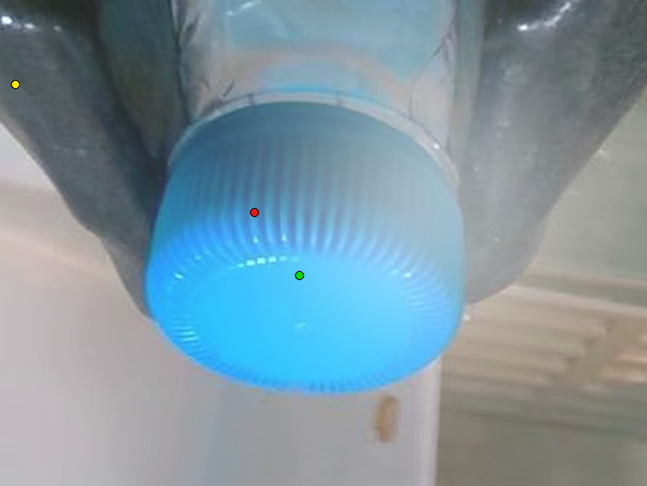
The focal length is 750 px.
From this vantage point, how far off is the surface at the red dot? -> 62mm
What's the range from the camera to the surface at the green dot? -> 65mm
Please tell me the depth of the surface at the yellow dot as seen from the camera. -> 62mm
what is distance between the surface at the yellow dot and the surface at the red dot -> 21mm
